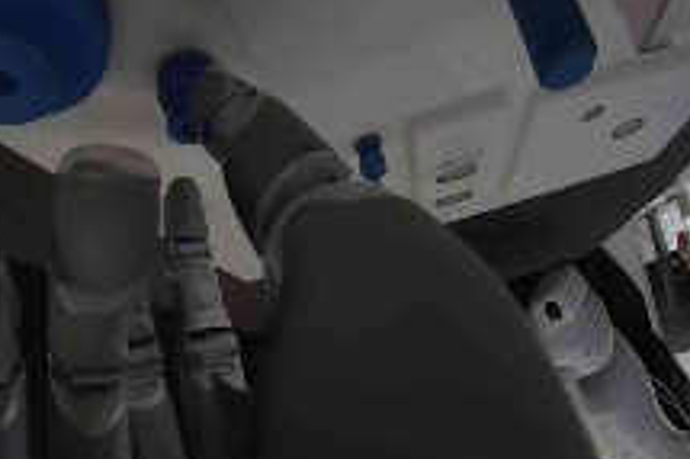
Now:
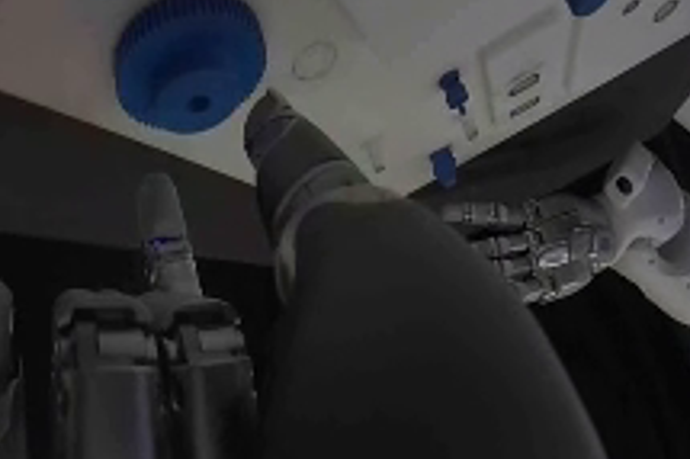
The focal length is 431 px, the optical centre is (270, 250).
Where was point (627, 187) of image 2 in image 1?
[556, 313]
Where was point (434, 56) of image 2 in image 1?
[350, 108]
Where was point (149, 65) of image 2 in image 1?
out of view
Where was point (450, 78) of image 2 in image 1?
[369, 143]
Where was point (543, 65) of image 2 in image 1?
[482, 156]
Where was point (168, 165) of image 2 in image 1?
[6, 158]
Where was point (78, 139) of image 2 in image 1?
out of view
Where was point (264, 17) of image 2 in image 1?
out of view
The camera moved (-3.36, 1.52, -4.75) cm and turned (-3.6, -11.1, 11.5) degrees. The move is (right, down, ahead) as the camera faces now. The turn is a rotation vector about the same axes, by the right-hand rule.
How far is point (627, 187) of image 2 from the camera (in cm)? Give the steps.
Match in image 1: (556, 313)
Lens distortion: too large to triangulate
Depth by eye ≈ 37.0 cm
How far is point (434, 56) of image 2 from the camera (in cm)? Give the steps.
Match in image 1: (350, 108)
Lens distortion: too large to triangulate
Depth by eye ≈ 21.9 cm
